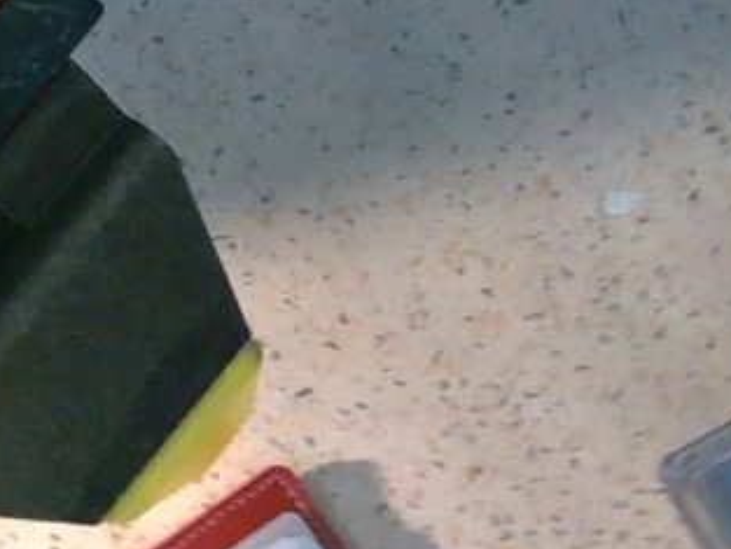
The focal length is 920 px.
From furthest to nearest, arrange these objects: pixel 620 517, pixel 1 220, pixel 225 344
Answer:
pixel 620 517
pixel 225 344
pixel 1 220

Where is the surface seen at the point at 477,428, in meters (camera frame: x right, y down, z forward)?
(0.028, 0.039, 0.230)

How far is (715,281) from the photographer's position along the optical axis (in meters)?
0.240

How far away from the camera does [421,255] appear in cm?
24.4

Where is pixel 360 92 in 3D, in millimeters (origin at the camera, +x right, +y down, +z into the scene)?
(-2, -49, 259)

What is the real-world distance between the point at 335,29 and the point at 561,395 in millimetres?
119

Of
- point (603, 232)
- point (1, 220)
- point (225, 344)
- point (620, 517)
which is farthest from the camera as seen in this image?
point (603, 232)

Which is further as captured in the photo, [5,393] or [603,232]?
[603,232]

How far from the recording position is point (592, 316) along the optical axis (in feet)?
0.782

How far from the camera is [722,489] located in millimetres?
212

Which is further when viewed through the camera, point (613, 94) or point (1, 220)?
point (613, 94)

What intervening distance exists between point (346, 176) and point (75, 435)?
14.3 centimetres

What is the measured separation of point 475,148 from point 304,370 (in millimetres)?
75

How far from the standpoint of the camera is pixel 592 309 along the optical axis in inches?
9.40

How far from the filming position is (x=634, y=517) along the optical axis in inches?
8.78

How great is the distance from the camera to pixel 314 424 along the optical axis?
23.1cm

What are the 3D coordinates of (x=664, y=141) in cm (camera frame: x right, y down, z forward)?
(7.8, -3.4, 25.2)

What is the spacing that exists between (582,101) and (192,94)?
0.106m

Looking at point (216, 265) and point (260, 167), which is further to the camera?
point (260, 167)

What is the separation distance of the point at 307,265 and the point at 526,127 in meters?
0.069

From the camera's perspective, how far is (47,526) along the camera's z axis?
224 millimetres

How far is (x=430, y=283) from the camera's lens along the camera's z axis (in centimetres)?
24.2

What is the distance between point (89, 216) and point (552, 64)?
0.176 meters
